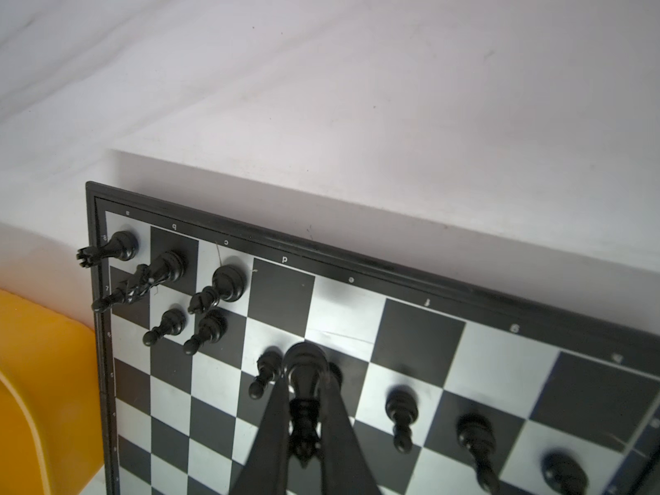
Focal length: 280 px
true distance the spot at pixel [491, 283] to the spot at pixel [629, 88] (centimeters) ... 9
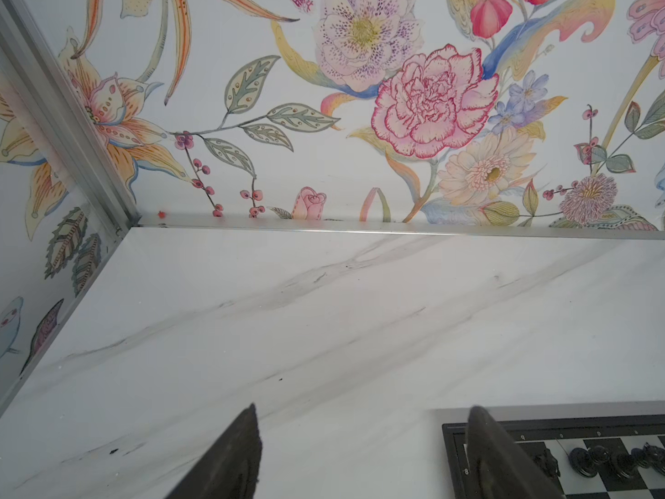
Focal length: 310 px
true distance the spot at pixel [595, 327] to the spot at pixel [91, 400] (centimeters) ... 54
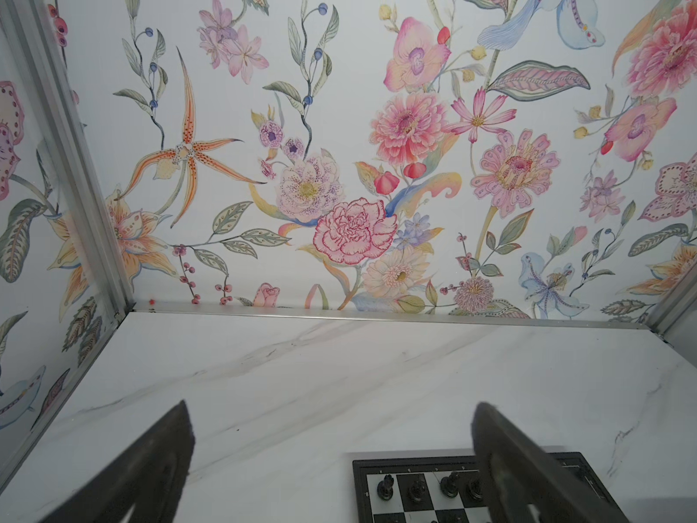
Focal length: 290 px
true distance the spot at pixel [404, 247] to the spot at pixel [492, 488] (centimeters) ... 52
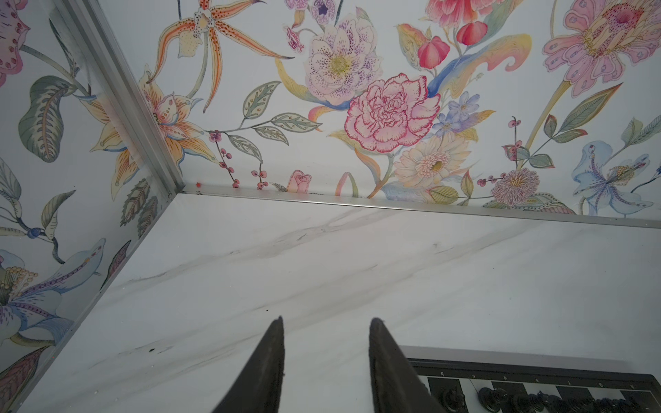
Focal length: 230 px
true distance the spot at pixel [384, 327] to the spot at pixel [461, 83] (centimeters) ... 41
